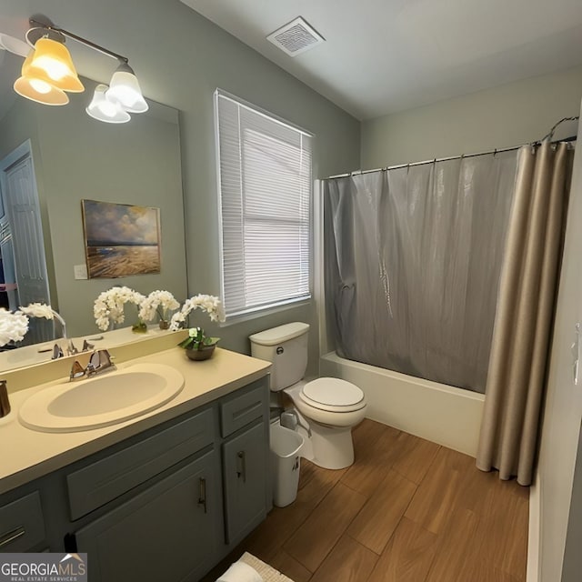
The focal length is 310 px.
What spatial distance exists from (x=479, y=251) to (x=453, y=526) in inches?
60.7

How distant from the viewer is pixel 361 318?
8.34 ft

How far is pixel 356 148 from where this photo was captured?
287 cm

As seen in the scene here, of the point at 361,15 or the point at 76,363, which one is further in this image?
the point at 361,15

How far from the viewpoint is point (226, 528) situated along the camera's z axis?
1.27 metres

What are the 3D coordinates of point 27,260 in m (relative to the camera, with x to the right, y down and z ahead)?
(-1.00, -0.12, 1.19)

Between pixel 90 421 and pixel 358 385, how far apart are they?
199cm

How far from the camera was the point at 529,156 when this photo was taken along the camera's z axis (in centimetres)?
168

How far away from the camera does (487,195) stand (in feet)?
6.37

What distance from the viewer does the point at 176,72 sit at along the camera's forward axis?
1.55 meters

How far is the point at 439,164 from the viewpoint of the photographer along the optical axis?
2092 mm

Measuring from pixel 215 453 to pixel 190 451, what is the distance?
0.42 ft

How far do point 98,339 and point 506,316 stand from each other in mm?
2112

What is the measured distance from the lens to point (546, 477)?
133 centimetres

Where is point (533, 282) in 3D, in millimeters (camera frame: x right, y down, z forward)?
(1300, -46, 1673)

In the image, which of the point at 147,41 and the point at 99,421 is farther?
the point at 147,41

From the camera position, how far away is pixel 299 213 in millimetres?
2410

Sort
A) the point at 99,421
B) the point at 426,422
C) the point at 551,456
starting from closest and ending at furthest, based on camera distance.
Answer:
the point at 99,421 → the point at 551,456 → the point at 426,422

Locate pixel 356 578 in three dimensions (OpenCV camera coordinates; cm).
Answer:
(27, 120, 130)

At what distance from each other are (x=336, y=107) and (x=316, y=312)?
1702 mm

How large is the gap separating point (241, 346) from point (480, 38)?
7.47 feet

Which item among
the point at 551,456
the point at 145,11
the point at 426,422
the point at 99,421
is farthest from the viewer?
the point at 426,422
